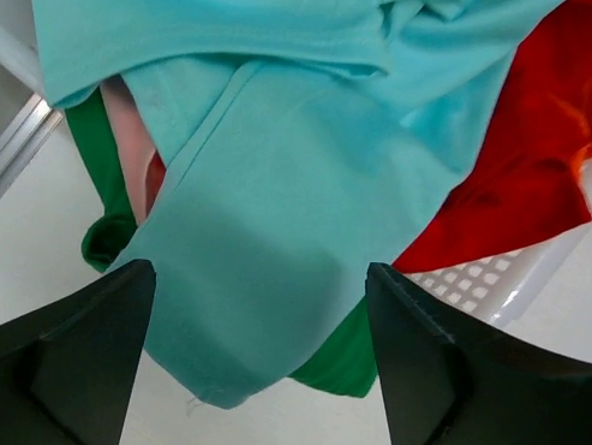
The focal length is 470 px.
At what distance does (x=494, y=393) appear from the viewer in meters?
0.063

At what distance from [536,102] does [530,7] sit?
52mm

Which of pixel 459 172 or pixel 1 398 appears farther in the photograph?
pixel 459 172

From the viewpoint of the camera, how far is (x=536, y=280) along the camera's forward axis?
267 millimetres

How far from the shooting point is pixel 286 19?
0.649ft

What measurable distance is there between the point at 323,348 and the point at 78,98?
155 millimetres

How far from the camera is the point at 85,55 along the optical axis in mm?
191

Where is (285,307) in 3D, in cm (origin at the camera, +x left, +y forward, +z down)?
(0.5, 19.1, 3.4)

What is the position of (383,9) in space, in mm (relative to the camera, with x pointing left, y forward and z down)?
(-40, 218, -99)

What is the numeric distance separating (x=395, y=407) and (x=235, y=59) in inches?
5.74

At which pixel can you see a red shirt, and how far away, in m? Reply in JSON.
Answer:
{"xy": [534, 154], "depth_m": 0.236}

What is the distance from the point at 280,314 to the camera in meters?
0.191

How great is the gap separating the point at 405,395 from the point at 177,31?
0.533ft

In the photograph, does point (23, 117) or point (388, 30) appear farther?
point (23, 117)

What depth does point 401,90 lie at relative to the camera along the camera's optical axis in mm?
228

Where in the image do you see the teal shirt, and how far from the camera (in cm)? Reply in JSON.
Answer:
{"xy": [296, 154], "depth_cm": 19.0}

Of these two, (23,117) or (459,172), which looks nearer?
(459,172)

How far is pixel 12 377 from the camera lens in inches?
2.77

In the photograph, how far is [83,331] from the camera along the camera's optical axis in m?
0.096
